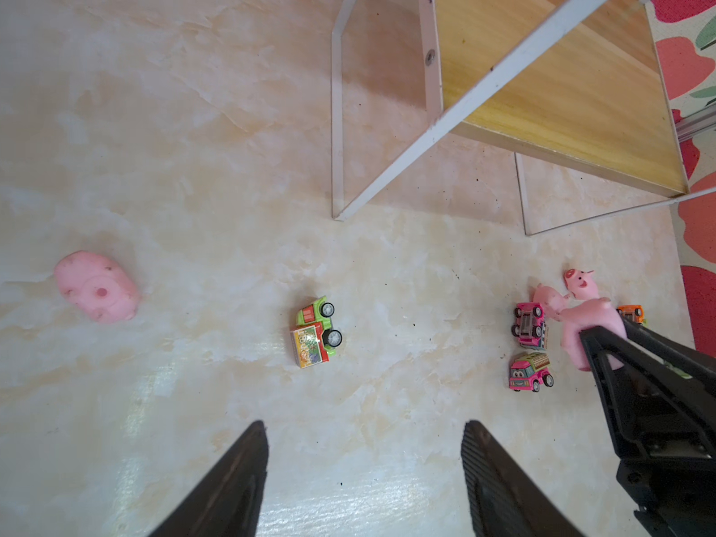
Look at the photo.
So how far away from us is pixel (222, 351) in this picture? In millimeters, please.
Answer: 240
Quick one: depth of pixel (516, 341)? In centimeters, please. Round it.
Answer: 37
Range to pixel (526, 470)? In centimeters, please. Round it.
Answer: 34
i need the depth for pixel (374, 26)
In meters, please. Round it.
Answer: 0.36
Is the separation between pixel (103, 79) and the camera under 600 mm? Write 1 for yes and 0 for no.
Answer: 1
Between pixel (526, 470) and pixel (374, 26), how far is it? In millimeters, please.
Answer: 524
